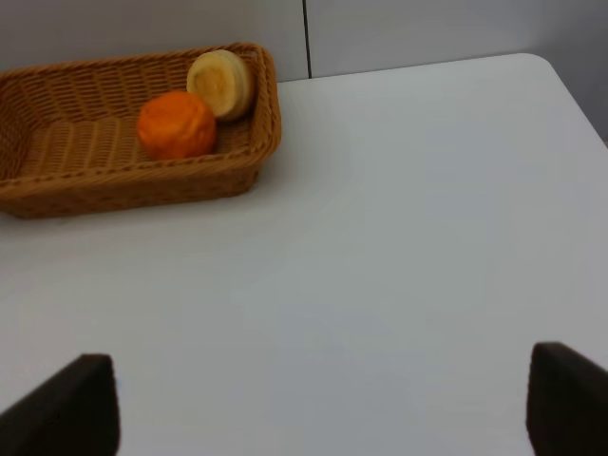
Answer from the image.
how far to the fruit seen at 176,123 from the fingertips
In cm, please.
44.5 centimeters

